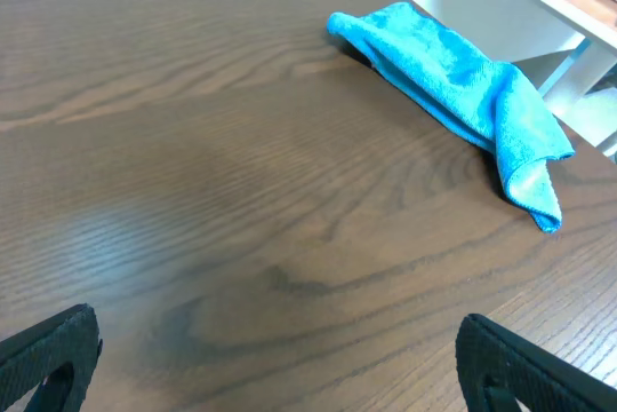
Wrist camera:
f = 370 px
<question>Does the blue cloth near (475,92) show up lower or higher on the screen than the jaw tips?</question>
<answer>In the camera image, the blue cloth near (475,92) appears higher than the jaw tips.</answer>
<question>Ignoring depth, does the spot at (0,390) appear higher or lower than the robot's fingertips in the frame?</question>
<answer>The spot at (0,390) is lower in the frame.</answer>
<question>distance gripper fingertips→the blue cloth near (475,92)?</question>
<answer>Distance is 14.6 in.</answer>
